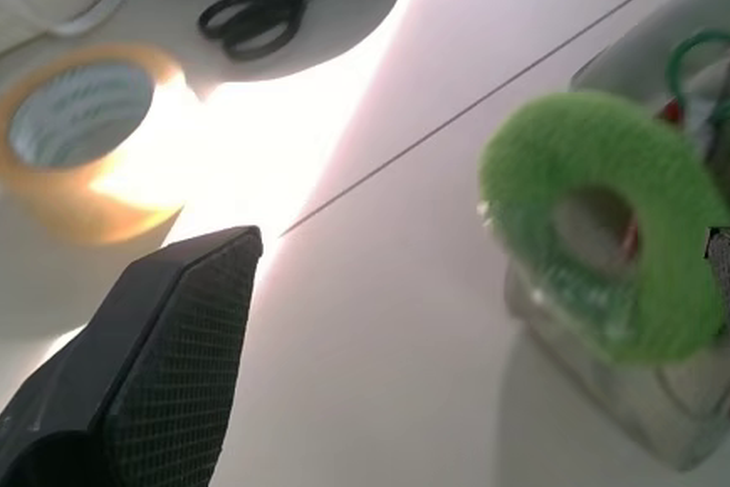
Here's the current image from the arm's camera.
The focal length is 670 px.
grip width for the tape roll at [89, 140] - 9.1 cm
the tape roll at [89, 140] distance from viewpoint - 34.9 cm
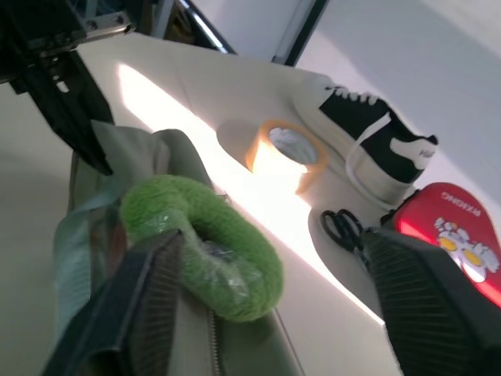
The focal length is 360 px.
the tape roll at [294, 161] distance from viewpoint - 44.5 cm
